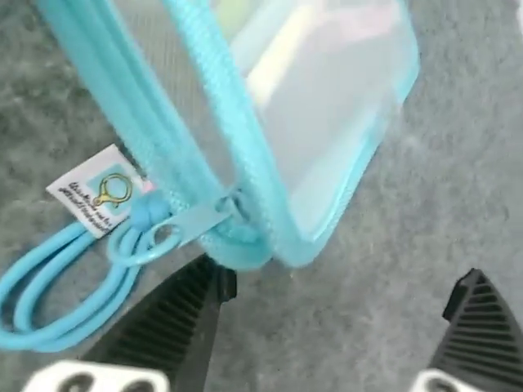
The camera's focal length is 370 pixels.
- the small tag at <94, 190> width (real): 3.1 cm
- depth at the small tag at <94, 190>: 15.4 cm
